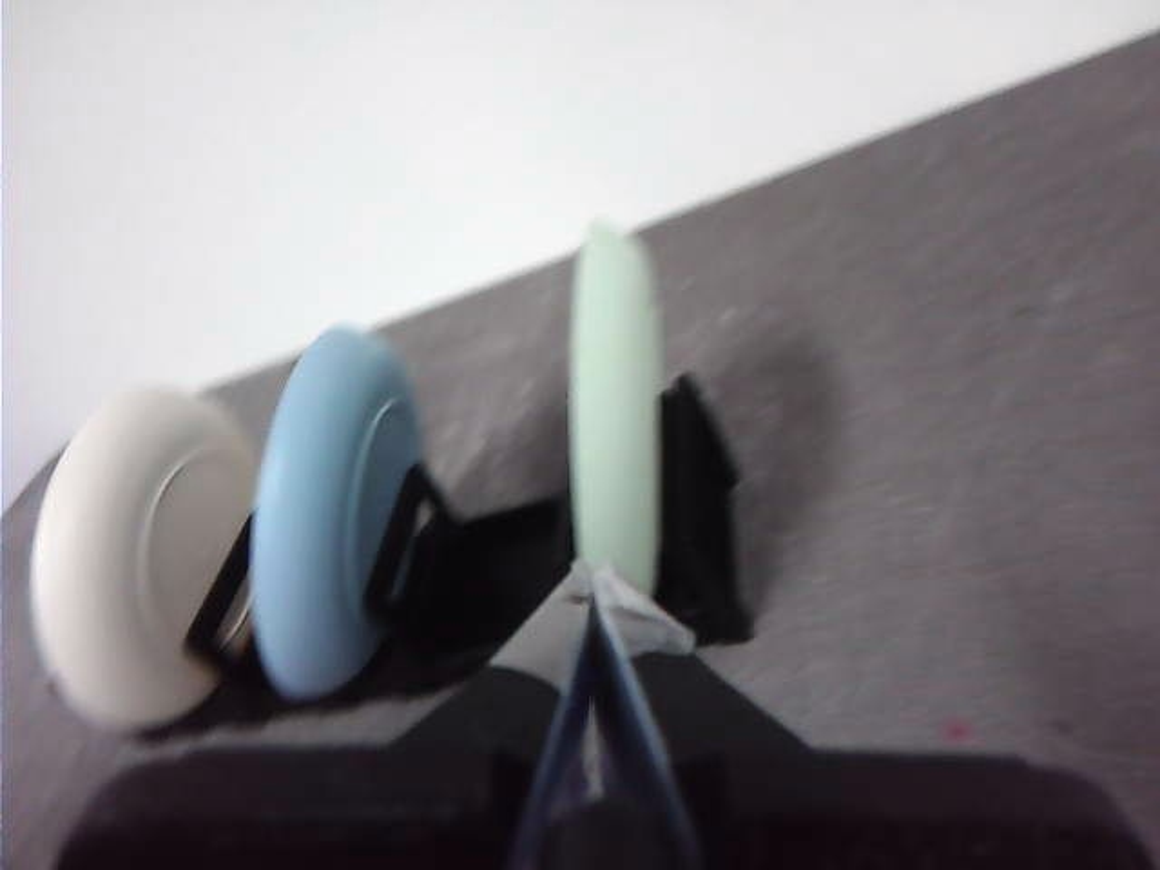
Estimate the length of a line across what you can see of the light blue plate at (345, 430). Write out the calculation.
Real size ~ 18.0 cm
Opposite edges: (291, 696), (367, 336)
Size in the image = sqrt((367 - 291)**2 + (696 - 336)**2) = 368 px
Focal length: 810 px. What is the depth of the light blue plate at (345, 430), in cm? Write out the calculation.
Depth = focal length * real size / size in the image = 810 * 18.0 / 368 = 39.6 cm
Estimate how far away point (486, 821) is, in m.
0.055
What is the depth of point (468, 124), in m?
0.719
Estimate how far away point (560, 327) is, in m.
0.688
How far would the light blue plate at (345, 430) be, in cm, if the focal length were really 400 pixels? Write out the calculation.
Depth = focal length * real size / size in the image = 400 * 18.0 / 368 = 19.6 cm
